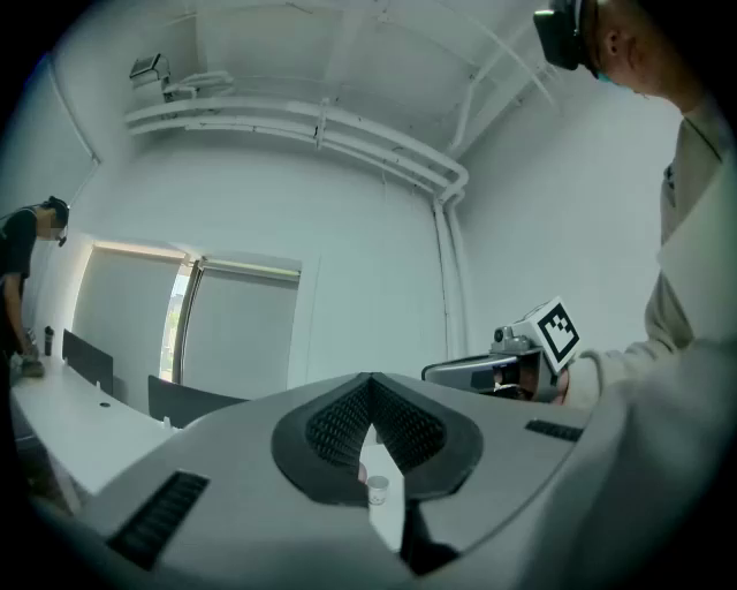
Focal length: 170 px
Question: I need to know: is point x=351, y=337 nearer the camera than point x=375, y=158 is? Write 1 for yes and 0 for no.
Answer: 1

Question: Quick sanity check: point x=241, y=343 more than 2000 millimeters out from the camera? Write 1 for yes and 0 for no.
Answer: 0

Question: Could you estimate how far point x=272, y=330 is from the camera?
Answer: 981 millimeters.

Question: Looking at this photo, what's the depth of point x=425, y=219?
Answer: 1631 millimeters.

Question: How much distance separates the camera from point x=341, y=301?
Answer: 1035 millimeters.

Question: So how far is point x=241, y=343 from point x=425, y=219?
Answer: 1847 millimeters.

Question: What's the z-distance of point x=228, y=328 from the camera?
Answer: 878 millimeters.

